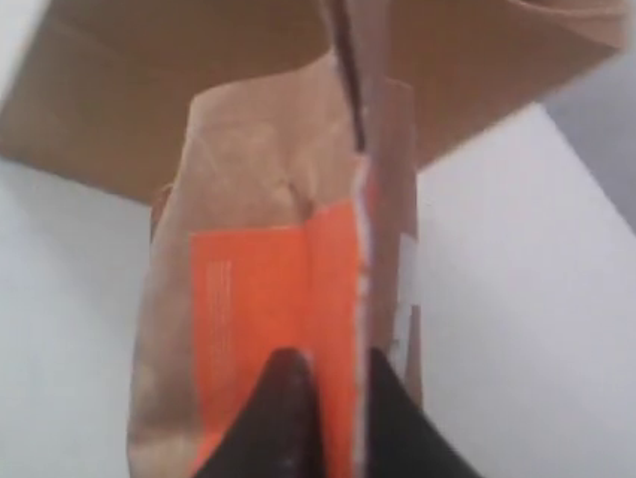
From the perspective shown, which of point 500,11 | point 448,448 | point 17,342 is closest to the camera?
point 448,448

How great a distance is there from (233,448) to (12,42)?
447 millimetres

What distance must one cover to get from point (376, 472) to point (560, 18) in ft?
0.778

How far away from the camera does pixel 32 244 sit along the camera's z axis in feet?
1.415

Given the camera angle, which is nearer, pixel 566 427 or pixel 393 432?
pixel 393 432

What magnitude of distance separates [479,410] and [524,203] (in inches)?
7.72

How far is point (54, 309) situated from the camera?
426 millimetres

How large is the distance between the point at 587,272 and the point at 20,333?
18.69 inches

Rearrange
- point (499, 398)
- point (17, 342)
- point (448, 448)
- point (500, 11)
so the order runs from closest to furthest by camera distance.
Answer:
point (448, 448), point (500, 11), point (17, 342), point (499, 398)

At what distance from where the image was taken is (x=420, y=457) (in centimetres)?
8.5

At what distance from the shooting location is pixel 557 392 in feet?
1.945

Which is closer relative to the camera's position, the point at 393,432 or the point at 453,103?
the point at 393,432

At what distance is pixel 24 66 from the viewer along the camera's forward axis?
34.3cm

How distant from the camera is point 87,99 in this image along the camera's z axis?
1.164 feet

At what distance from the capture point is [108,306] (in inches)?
17.38

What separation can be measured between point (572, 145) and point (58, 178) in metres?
0.542

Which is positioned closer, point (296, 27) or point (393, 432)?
point (393, 432)

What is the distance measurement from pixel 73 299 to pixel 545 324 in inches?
14.85

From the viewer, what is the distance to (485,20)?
277 millimetres

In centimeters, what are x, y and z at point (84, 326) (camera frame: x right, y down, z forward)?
(-13.6, 5.1, 43.1)

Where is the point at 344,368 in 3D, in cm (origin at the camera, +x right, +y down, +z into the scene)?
(0.4, 1.7, 10.0)

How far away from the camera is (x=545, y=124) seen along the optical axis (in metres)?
0.702

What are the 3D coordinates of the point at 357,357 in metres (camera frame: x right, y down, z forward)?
(0.005, 0.016, 0.097)
